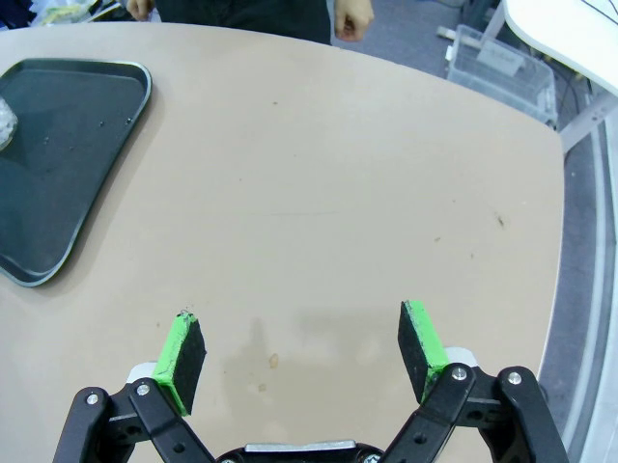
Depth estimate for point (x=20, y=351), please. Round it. The depth is 25 centimetres.
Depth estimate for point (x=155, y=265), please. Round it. The depth is 28 centimetres.
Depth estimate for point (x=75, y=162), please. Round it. The depth is 31 centimetres.
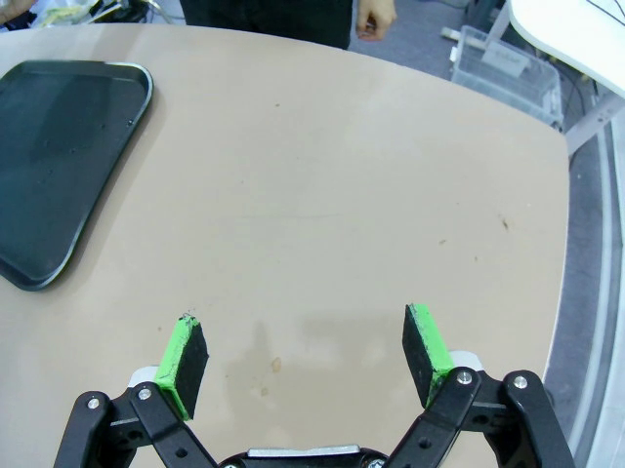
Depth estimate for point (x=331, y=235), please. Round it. The depth is 29 centimetres.
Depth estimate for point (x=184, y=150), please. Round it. The depth is 31 centimetres.
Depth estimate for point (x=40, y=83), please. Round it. The depth is 34 centimetres.
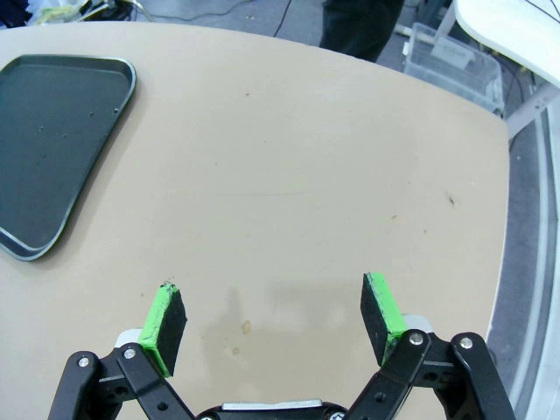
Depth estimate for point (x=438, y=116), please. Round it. The depth is 32 centimetres.
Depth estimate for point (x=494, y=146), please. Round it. The depth is 32 centimetres.
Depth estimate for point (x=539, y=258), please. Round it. The depth is 118 centimetres.
